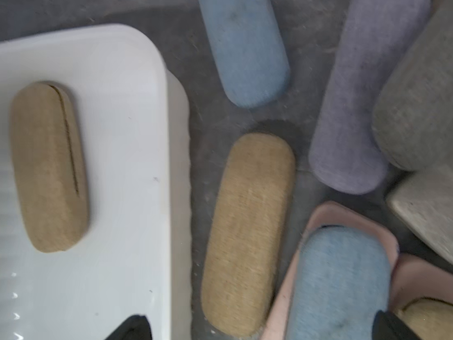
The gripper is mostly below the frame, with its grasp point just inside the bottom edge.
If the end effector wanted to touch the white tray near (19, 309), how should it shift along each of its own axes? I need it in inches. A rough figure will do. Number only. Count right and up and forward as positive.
-11, -7, 6
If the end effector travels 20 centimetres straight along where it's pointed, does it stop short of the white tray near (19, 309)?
no
